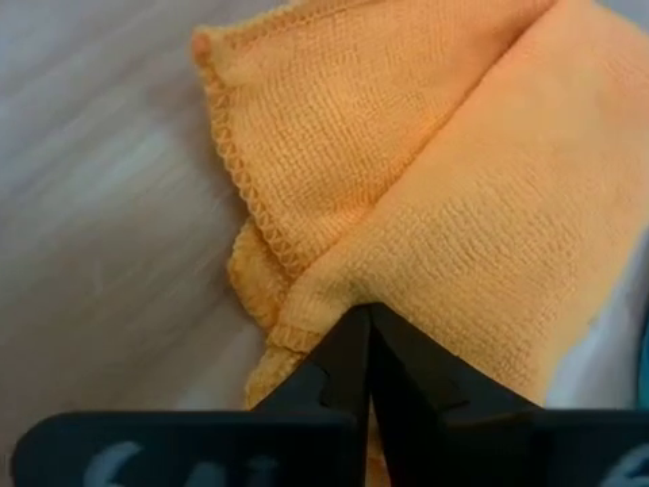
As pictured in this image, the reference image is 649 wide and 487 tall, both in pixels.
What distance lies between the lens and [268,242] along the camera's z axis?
4.13 inches

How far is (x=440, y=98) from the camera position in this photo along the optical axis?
0.13m

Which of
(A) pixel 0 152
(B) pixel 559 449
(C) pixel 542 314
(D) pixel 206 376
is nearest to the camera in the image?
(B) pixel 559 449

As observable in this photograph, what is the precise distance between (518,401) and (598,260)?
3.58 inches

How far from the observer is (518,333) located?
119mm

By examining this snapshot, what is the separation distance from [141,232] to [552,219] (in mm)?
109

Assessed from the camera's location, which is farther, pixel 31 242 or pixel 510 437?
pixel 31 242

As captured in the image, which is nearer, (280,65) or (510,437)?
(510,437)

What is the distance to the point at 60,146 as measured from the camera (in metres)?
0.08

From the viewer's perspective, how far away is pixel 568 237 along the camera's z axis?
0.417 ft

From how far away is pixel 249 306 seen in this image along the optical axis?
105mm

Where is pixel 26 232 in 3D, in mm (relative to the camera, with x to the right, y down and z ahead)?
(-55, -2, 80)

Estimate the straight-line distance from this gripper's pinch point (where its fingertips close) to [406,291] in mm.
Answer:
13

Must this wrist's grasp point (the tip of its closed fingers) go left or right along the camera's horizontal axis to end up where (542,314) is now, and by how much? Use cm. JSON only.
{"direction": "right", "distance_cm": 5.1}

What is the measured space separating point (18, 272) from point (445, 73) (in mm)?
118

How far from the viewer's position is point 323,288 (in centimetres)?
10.4

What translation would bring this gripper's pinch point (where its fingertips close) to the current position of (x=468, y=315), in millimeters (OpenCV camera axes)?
(28, -1, 5)

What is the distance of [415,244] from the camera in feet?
0.36

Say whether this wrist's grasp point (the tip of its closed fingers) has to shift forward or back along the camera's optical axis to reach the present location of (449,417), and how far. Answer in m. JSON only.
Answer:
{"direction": "back", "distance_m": 0.054}

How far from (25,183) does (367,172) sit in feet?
0.25

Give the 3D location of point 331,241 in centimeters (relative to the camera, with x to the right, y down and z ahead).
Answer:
(0.2, 0.0, 11.0)

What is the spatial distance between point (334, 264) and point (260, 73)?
49 millimetres

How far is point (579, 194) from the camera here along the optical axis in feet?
0.43

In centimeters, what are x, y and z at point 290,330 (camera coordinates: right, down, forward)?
(-0.8, 2.0, 10.2)

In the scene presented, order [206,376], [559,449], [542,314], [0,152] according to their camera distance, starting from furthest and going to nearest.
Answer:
1. [542,314]
2. [206,376]
3. [0,152]
4. [559,449]

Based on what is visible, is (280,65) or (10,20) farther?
(280,65)

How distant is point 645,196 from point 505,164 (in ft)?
0.18
